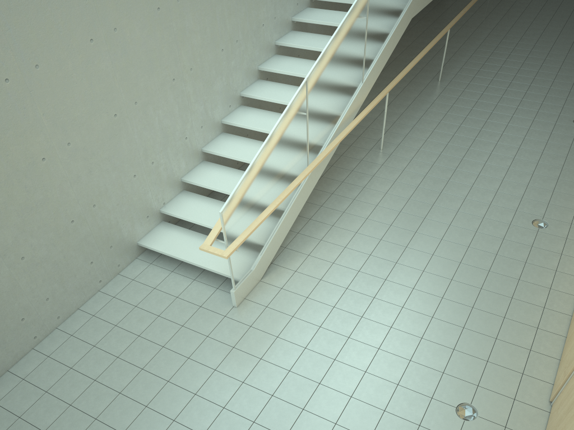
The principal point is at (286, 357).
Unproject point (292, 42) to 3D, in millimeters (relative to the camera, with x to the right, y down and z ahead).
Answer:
(74, -4362, 6584)

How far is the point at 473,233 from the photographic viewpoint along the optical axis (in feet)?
18.9

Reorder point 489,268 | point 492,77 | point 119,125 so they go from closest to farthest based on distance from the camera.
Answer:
point 119,125, point 489,268, point 492,77

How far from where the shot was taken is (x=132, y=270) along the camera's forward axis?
18.5 feet

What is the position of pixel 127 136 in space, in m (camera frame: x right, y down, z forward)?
(-1.67, -2.31, 4.99)

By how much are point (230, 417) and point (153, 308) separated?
1707 mm

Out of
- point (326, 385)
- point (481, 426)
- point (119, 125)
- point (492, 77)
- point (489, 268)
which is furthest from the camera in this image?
point (492, 77)

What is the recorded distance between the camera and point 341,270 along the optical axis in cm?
544

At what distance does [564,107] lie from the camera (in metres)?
7.69

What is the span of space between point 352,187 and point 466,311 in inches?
102

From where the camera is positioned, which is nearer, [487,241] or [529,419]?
[529,419]

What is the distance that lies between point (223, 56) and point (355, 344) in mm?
4004

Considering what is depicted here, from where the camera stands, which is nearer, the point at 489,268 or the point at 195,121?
the point at 489,268

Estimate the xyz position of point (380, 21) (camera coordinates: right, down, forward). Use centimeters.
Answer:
(113, -407, 577)

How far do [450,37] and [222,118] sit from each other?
6621 millimetres

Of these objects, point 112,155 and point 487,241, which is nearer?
point 112,155

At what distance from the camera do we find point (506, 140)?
711 centimetres

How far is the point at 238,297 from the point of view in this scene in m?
5.09

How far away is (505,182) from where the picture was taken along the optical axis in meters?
6.42

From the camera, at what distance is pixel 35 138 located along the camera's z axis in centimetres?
412

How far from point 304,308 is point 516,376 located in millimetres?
2167

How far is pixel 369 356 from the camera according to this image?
15.2 feet

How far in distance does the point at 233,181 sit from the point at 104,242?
174 cm
